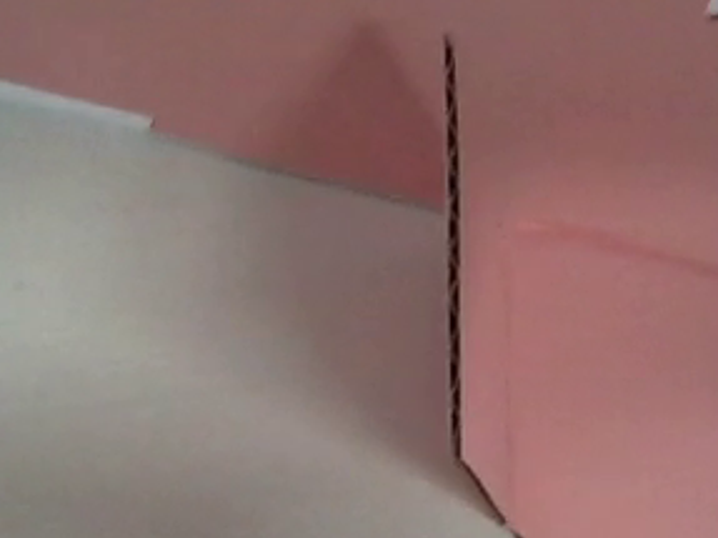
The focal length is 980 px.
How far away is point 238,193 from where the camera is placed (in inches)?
4.46

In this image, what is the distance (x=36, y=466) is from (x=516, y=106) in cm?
7.2

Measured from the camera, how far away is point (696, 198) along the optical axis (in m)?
0.14

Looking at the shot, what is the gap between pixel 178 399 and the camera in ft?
0.33

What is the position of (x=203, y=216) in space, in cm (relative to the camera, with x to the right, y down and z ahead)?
(-1.7, -0.6, 11.1)

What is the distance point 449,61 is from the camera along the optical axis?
11.9 centimetres

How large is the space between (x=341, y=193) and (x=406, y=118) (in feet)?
0.04

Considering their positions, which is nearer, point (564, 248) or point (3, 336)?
point (3, 336)

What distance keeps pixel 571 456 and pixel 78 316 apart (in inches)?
2.46

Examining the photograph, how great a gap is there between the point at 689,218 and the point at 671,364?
21 mm

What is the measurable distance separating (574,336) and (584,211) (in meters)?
0.02

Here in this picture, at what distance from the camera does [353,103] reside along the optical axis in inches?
4.64

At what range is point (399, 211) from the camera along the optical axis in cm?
12.3

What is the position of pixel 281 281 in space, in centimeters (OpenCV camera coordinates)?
(-0.9, 0.2, 11.2)

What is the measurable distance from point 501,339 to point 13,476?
0.06 metres

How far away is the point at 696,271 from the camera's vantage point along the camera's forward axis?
143mm

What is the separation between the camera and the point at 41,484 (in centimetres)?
9.2

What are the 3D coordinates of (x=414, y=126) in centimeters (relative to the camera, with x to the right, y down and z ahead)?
(0.7, -1.7, 12.2)

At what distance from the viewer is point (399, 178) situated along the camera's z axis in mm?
124
